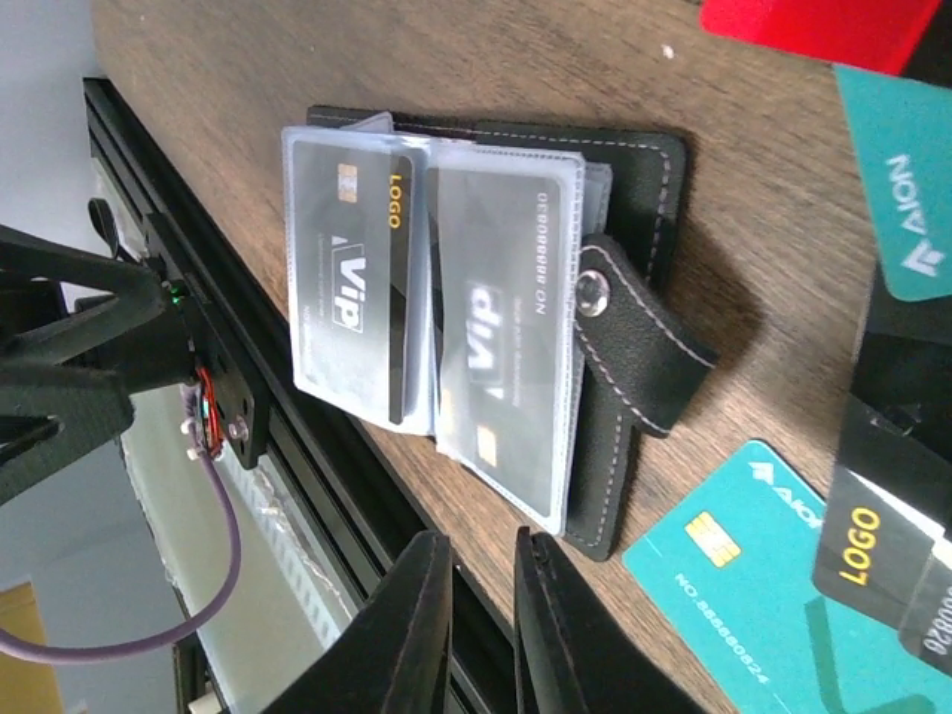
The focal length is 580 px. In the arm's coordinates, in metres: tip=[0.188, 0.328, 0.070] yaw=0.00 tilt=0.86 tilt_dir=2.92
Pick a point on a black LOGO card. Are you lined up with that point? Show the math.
Black LOGO card: at (878, 537)
Going straight down, the gripper lands at: (674, 463)
Gap right in the image ≈ 0.041 m
Gap up in the image ≈ 0.000 m
Image right, in the arm's axes = (cos(yaw), sin(yaw)) = (cos(0.00), sin(0.00)) = (1.000, 0.000)
Image up, in the arm's axes = (-sin(yaw), cos(yaw)) = (0.000, 1.000)
Move = gap right × image right + gap up × image up = 0.041 × (1.000, 0.000) + 0.000 × (0.000, 1.000) = (0.041, 0.000) m
New position = tip + move = (0.188, 0.328) + (0.041, 0.000) = (0.229, 0.328) m
Distance to move = √(0.041² + 0.000²) = 0.041 m
Lined up (within 0.02 m)? 0.041 ≥ 0.02, so no
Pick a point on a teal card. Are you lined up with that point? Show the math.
Teal card: at (743, 574)
Going straight down, the gripper lands at: (674, 463)
Gap right in the image ≈ 0.018 m
Gap up in the image ≈ -0.020 m
Image right, in the arm's axes = (cos(yaw), sin(yaw)) = (cos(0.00), sin(0.00)) = (1.000, 0.000)
Image up, in the arm's axes = (-sin(yaw), cos(yaw)) = (0.000, 1.000)
Move = gap right × image right + gap up × image up = 0.018 × (1.000, 0.000) + (-0.020) × (0.000, 1.000) = (0.018, -0.020) m
New position = tip + move = (0.188, 0.328) + (0.018, -0.020) = (0.206, 0.308) m
Distance to move = √(0.018² + (-0.020)²) = 0.027 m
Lined up (within 0.02 m)? 0.027 ≥ 0.02, so no
